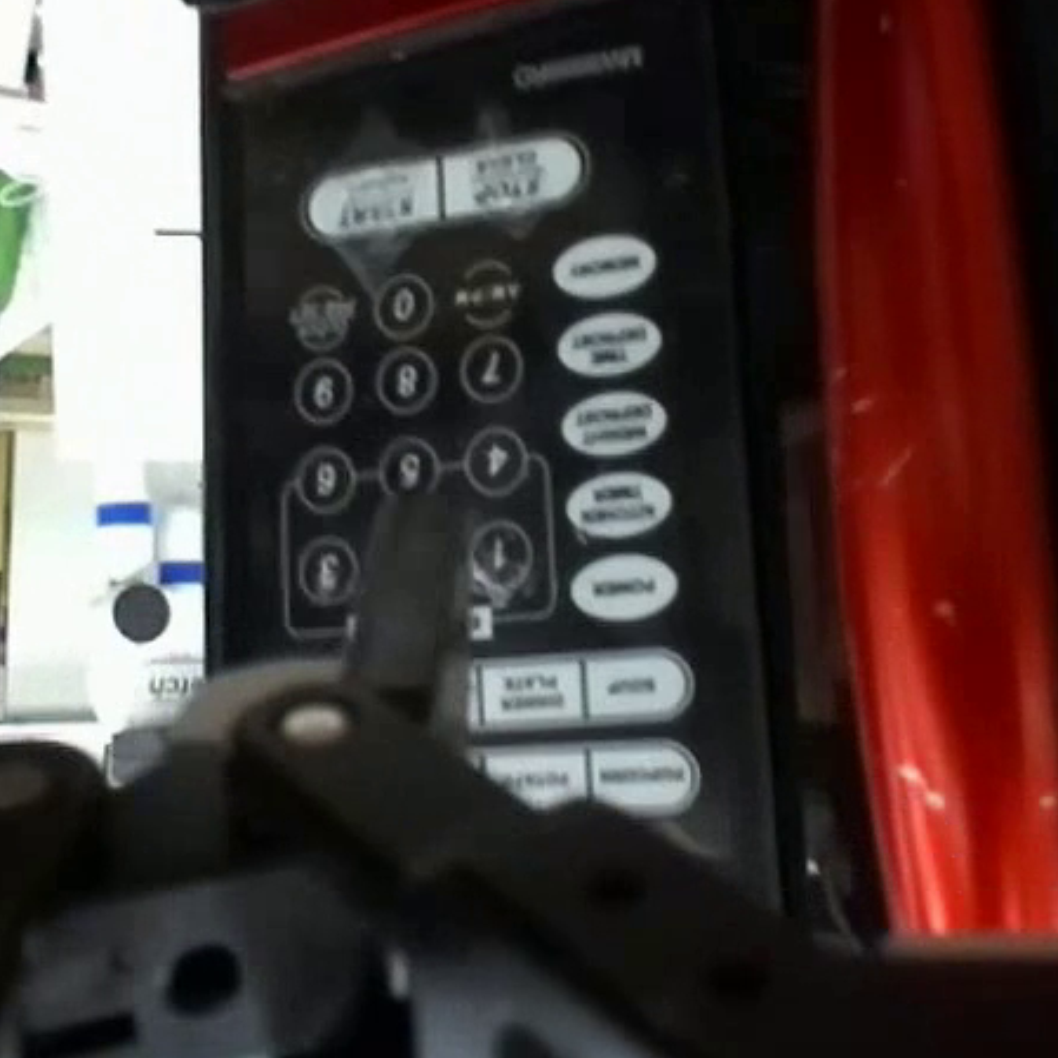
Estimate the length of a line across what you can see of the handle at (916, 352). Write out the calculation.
Physical size: about 2.8 cm
Opposite edges: (820, 363), (1031, 340)
Apparent size = sqrt((1031 - 820)^2 + (363 - 340)^2) = 212 px
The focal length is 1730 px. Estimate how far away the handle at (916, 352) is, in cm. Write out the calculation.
Depth = focal length * physical size / apparent size = 1730 * 2.8 / 212 = 22.8 cm
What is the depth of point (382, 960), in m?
0.103
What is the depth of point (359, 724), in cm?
11.5
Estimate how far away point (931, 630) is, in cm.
22.1
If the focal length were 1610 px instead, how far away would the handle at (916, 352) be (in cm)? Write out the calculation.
Depth = focal length * physical size / apparent size = 1610 * 2.8 / 212 = 21.3 cm
